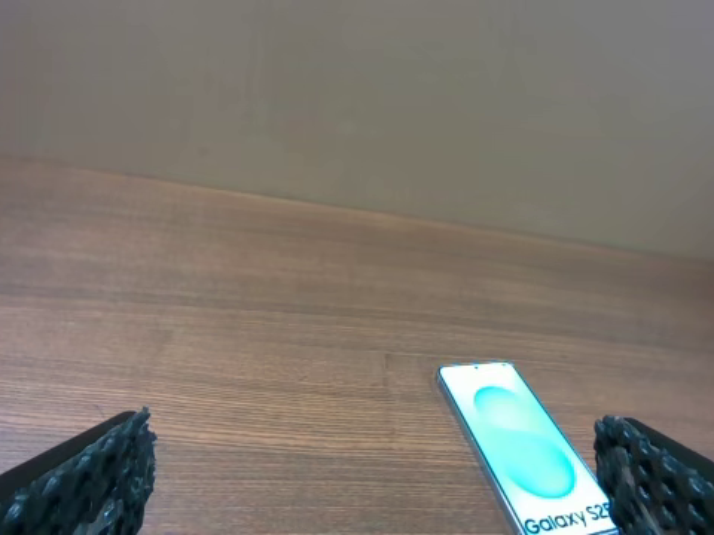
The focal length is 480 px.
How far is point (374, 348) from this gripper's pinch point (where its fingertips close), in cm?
29.9

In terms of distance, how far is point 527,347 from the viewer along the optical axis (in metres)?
0.43

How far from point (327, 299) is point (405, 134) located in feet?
0.84

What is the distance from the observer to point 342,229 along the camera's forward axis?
57.1cm

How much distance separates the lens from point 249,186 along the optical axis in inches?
24.30

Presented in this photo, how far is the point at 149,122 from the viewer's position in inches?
22.56

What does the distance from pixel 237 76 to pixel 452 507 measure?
1.595 feet

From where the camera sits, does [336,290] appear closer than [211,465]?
No

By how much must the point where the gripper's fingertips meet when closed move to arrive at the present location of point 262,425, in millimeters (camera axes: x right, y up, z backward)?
(-64, -67, -214)

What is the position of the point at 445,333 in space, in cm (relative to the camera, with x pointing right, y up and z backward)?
(7.9, -5.9, -42.8)

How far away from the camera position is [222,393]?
32.7 centimetres

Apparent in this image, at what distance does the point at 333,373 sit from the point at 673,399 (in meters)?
0.30

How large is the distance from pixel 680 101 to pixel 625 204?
0.14 meters

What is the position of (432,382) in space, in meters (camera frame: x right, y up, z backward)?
(0.058, -0.089, -0.368)

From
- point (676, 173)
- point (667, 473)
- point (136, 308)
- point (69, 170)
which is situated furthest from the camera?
point (676, 173)

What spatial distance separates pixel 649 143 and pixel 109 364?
2.131 ft

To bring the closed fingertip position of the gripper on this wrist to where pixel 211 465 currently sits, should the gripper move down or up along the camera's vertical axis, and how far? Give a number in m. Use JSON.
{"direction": "down", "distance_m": 0.079}

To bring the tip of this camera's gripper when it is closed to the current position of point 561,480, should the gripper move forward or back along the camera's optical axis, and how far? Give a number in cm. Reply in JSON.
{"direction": "forward", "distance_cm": 20.0}

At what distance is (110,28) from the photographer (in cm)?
52.1

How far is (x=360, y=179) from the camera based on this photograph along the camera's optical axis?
0.62 metres

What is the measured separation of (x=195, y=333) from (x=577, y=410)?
0.30m

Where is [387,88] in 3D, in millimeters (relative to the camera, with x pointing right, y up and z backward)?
(36, 208, -559)

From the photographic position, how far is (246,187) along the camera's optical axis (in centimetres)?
61.7

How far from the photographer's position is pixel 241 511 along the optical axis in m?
0.26

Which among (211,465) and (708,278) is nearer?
(211,465)

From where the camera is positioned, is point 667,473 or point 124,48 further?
point 124,48

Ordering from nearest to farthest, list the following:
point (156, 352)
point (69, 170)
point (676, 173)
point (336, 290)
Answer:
point (156, 352)
point (336, 290)
point (69, 170)
point (676, 173)
